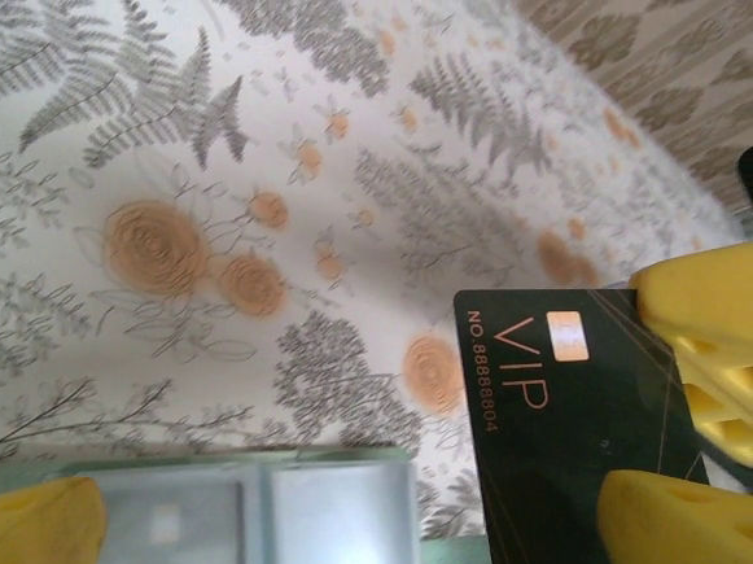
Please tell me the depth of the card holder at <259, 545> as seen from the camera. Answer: 17.4 cm
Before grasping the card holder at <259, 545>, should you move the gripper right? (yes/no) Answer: No
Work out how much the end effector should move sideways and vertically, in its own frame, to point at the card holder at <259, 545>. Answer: Left 3.1 cm, down 7.6 cm
